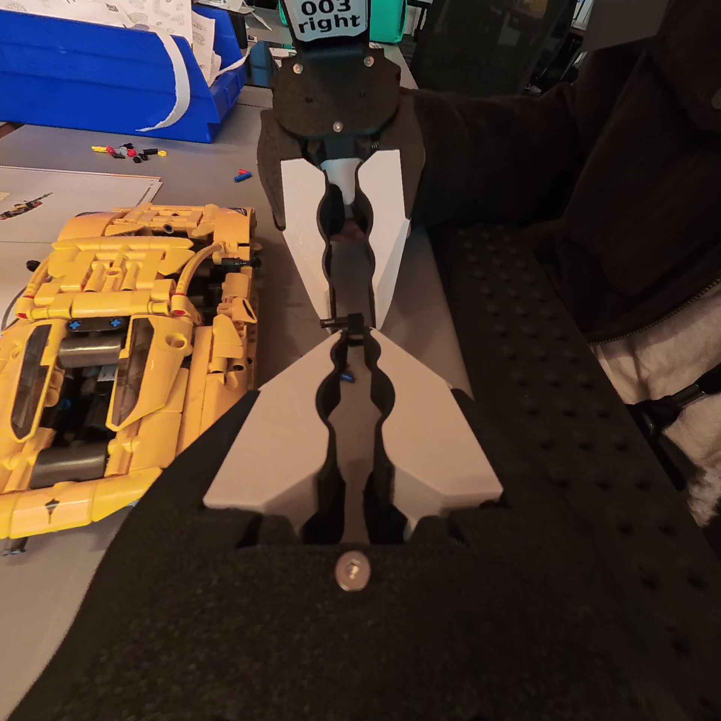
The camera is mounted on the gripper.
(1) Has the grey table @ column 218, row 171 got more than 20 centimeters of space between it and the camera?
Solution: yes
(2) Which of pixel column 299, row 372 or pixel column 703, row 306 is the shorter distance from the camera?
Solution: pixel column 299, row 372
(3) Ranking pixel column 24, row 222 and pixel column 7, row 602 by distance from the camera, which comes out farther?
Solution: pixel column 24, row 222
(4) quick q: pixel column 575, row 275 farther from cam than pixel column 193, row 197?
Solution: no
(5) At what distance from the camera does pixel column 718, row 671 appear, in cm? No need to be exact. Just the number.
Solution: 12
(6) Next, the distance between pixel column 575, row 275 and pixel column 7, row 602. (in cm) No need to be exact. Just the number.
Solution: 40
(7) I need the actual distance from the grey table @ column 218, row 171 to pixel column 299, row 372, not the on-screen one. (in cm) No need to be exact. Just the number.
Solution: 38
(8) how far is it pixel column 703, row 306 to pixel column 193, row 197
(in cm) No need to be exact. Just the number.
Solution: 45
